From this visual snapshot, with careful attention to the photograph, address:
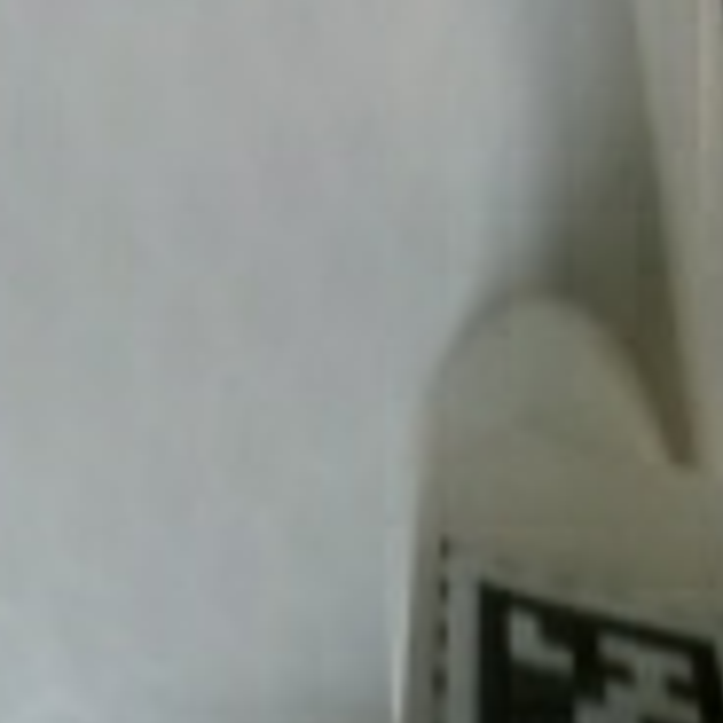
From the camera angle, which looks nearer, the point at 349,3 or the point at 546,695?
the point at 546,695

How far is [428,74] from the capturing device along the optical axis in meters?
0.14

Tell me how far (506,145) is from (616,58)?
1.4 centimetres

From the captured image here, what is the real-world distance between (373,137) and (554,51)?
22 millimetres

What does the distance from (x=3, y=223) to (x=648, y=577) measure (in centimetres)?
8.3

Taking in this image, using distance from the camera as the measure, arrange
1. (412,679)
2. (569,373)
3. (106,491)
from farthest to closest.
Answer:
(106,491), (569,373), (412,679)

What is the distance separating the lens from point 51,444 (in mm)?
156

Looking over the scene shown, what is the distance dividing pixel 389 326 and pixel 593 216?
2.5 centimetres

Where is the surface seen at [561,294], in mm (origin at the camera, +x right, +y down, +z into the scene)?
(24, -5, 147)

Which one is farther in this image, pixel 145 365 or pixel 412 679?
pixel 145 365

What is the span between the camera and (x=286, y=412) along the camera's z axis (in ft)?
0.50

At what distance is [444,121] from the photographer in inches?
5.72

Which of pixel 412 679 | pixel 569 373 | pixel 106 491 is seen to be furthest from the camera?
pixel 106 491

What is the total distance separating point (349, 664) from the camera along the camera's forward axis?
157 millimetres

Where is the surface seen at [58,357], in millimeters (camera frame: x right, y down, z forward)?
(-36, 0, 154)

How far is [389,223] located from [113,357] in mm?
34

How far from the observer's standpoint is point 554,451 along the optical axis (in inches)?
4.76

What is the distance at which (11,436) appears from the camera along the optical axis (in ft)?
0.51

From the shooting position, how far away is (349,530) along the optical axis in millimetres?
154

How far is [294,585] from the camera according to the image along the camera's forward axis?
156 mm

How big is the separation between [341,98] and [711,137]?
0.04 meters

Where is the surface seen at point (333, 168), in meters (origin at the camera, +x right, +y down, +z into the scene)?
(-0.003, -0.013, 0.147)
